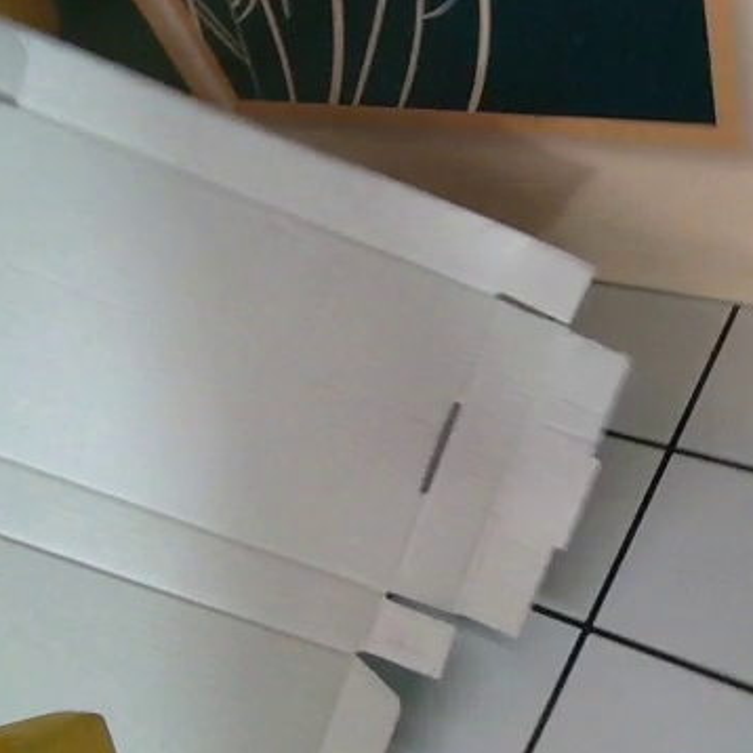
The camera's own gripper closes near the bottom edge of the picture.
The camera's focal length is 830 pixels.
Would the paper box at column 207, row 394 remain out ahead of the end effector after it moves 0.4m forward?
no

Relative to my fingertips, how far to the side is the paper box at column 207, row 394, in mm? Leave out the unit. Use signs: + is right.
-118

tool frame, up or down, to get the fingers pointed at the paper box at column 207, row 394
down

